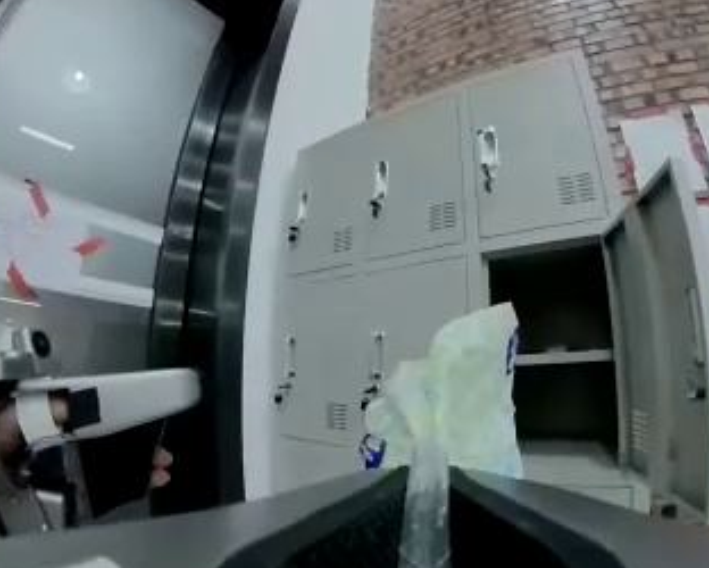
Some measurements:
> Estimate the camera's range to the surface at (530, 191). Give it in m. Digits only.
0.618
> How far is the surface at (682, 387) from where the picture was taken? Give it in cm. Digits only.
27.8
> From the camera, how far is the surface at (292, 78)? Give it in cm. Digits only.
122.0
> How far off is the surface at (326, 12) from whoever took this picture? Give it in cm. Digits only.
144.3
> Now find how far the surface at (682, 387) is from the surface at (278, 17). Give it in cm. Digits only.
160.4
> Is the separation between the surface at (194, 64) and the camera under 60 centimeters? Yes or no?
no
